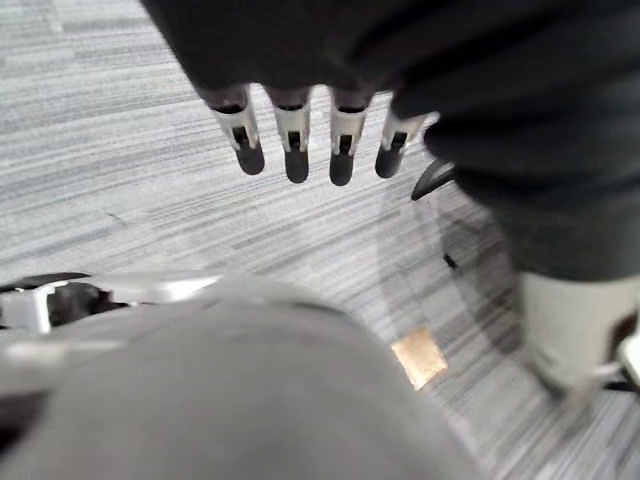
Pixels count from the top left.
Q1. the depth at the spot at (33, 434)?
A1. 9.8 cm

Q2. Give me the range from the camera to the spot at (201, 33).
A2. 6.3 cm

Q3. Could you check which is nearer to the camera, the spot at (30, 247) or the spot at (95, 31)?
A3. the spot at (30, 247)

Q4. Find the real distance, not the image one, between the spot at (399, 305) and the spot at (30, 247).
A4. 62.5 cm

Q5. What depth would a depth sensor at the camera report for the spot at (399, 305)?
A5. 64.9 cm

